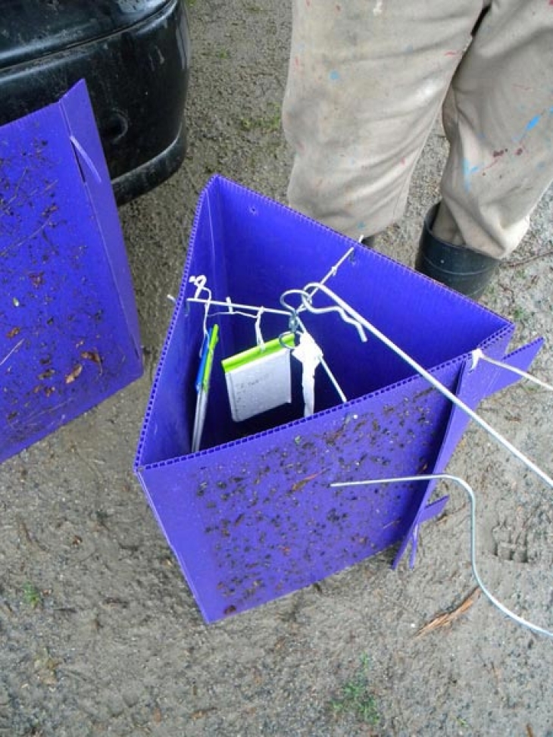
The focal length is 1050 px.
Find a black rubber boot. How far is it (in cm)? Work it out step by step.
Pixel: (453, 262)
Edge pixels: (420, 238), (485, 286)
Size in pixels = √((485 − 420)² + (286 − 238)²) = 81 px
Real size ≈ 12.8 cm
Depth = focal length × real size / size in pixels = 1050 × 12.8 / 81 = 165.9 cm
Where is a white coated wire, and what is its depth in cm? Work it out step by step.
Pixel: (473, 538)
Edge pixels: (403, 476), (550, 637)
Size in pixels = √((550 − 403)² + (637 − 476)²) = 218 px
Real size ≈ 28.4 cm
Depth = focal length × real size / size in pixels = 1050 × 28.4 / 218 = 136.8 cm
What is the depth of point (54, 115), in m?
1.287
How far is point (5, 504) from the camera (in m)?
1.652
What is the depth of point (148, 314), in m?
1.859
